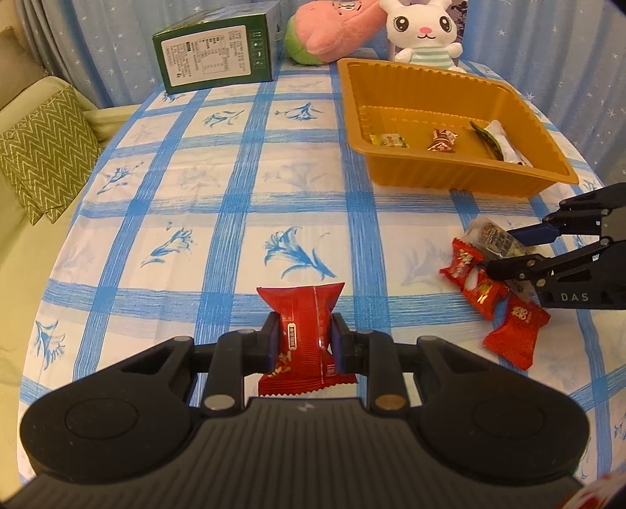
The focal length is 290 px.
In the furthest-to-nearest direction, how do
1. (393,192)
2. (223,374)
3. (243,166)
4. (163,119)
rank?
(163,119)
(243,166)
(393,192)
(223,374)

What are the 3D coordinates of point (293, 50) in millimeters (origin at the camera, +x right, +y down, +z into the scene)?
(-23, -370, 458)

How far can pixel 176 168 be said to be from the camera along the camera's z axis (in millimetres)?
317

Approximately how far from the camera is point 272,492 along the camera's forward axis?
0.118ft

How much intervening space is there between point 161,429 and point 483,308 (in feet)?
0.740

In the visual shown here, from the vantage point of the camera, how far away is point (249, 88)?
1.414 feet

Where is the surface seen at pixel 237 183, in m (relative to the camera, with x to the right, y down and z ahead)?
(-0.072, -0.068, 0.297)

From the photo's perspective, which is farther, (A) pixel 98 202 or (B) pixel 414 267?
(A) pixel 98 202

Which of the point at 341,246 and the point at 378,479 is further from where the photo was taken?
the point at 341,246

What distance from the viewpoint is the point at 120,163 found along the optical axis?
0.332m

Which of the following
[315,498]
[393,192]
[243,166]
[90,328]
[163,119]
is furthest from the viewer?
[163,119]

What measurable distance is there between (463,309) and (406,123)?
259 millimetres

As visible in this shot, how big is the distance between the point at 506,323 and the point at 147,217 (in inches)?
13.83

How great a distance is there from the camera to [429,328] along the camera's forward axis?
203 millimetres

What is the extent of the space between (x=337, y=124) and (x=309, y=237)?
0.185m

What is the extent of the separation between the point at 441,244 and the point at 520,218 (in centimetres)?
11.9

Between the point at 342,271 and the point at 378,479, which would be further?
the point at 342,271

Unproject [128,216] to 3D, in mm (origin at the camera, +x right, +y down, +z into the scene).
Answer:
(-195, -34, 278)

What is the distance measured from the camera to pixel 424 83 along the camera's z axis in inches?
13.27

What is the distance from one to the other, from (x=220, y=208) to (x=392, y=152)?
169 mm

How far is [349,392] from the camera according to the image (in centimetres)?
17.8

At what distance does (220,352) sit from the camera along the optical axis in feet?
0.275

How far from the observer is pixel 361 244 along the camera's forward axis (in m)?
0.249
